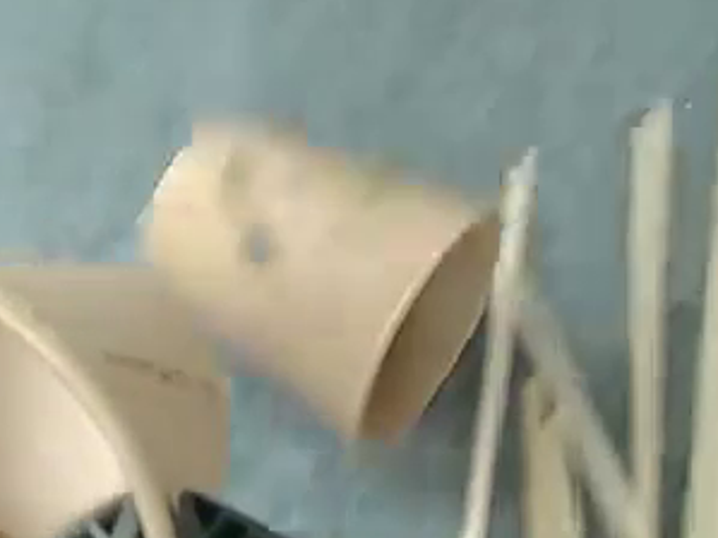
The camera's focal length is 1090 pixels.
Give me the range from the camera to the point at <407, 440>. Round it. 0.32 metres
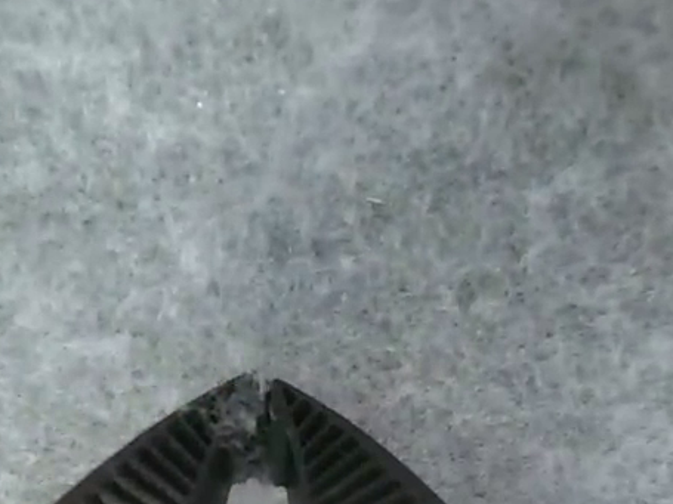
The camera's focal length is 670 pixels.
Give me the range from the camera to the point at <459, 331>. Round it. 0.14 metres
